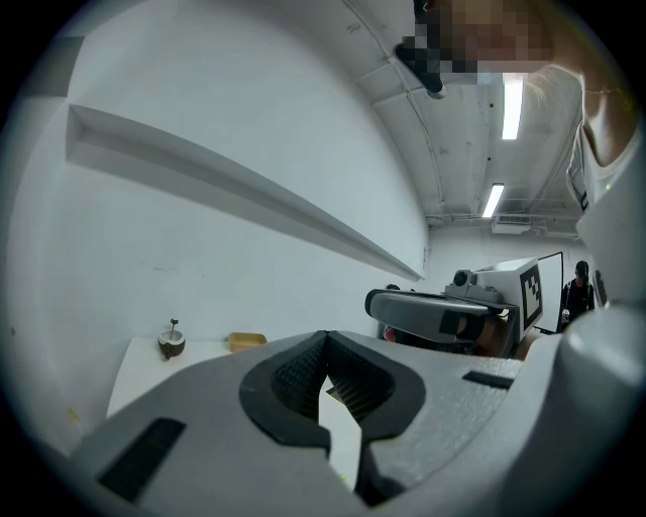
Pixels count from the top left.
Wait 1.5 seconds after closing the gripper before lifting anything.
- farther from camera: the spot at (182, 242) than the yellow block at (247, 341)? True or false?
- false
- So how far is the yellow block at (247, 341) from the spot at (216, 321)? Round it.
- about 17 cm
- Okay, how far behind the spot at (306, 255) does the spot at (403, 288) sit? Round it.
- about 150 cm
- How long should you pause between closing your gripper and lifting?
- 1.5 seconds
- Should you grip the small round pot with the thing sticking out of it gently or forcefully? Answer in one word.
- Gently
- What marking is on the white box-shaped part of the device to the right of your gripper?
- A black-and-white square fiducial marker
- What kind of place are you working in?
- You are in a white-walled indoor room with long ceiling lights.
